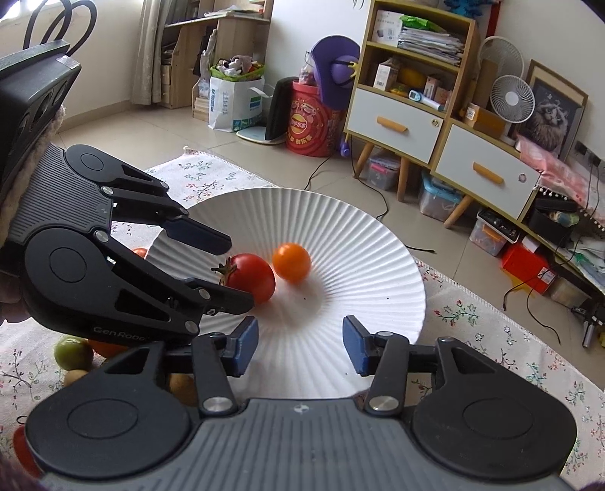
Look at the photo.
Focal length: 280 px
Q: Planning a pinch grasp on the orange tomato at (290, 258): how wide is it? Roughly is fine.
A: around 3 centimeters
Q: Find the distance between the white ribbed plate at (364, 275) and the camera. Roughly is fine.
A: around 22 centimeters
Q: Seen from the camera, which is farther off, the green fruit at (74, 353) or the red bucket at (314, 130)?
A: the red bucket
